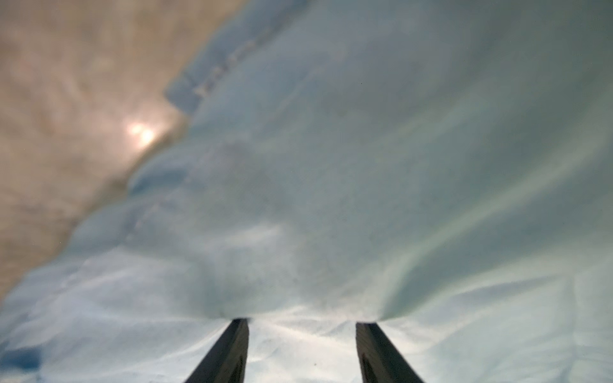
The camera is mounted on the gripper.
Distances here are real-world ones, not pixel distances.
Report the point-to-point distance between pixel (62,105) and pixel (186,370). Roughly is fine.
roughly 13 cm
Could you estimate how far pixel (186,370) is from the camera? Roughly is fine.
roughly 11 cm
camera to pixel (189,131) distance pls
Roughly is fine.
roughly 4 cm
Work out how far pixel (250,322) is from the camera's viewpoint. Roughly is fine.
roughly 9 cm
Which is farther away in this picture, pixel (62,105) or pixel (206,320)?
pixel (206,320)
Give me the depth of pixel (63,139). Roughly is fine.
roughly 4 cm
